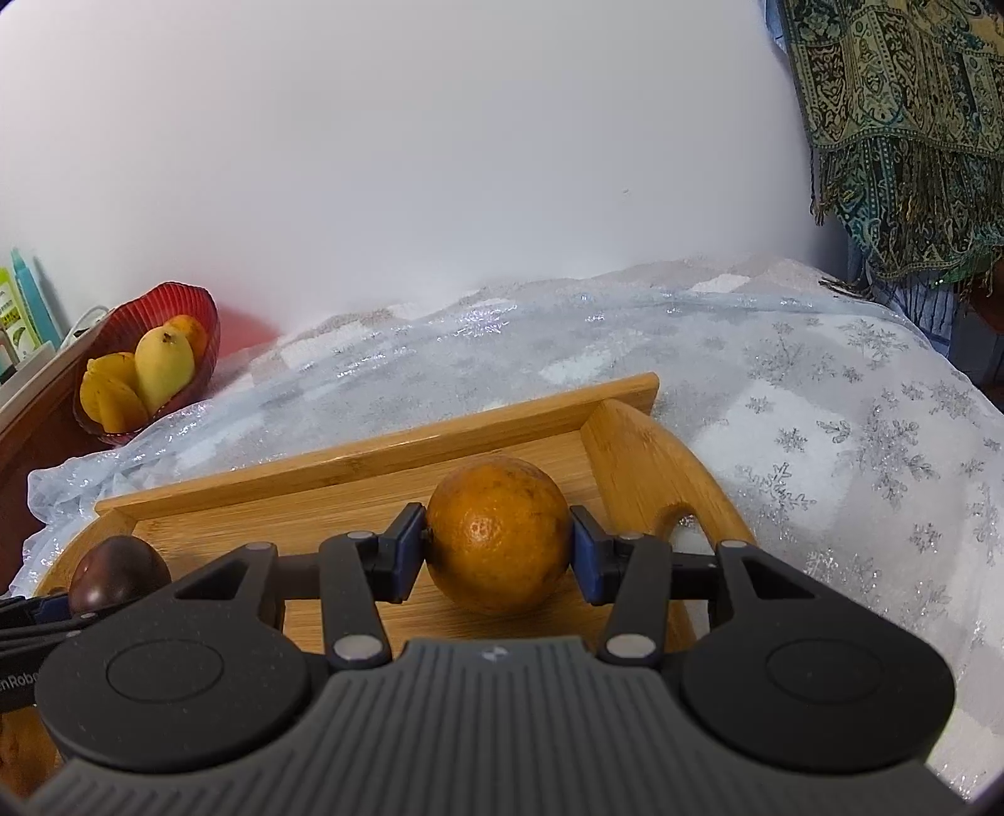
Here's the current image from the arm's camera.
1. Teleop here, how wide is the orange at (500,520) so I can set the jaws? I need it in centimetres. Leave out the unit.
3.8
2. how far between the orange at (500,520) and the dark purple-brown fruit at (123,568)
I need it in centimetres. Leave out the unit.
18.5
3. How far is the orange at (500,520) from me, looking through this camera? I need it in centimetres. Leave out the unit.
11.6
